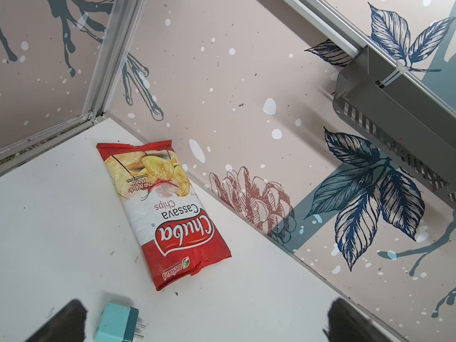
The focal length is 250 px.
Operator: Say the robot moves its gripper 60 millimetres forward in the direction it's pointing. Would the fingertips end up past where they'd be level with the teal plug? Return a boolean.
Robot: false
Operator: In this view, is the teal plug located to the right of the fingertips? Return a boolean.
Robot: false
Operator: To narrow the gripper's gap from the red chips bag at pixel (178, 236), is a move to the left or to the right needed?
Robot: left
